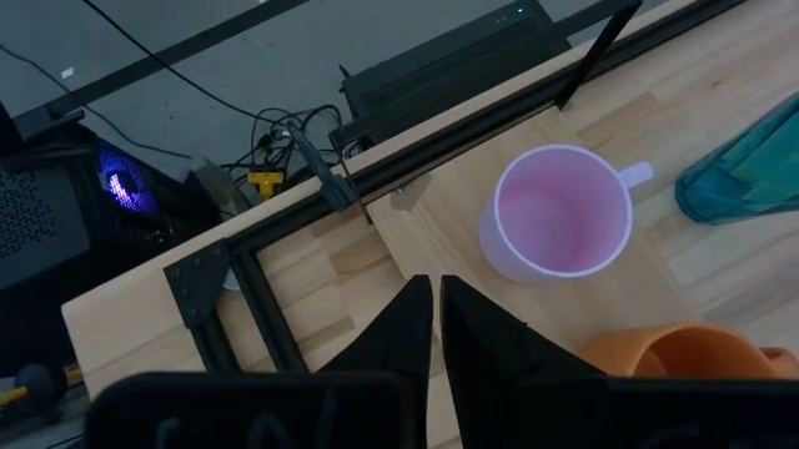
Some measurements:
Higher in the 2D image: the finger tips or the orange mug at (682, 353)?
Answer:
the finger tips
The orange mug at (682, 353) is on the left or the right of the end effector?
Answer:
right
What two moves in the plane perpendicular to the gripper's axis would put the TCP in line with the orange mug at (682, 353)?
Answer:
right 184 mm, down 122 mm
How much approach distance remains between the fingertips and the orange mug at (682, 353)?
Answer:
approx. 136 mm
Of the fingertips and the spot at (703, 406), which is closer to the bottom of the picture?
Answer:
the spot at (703, 406)
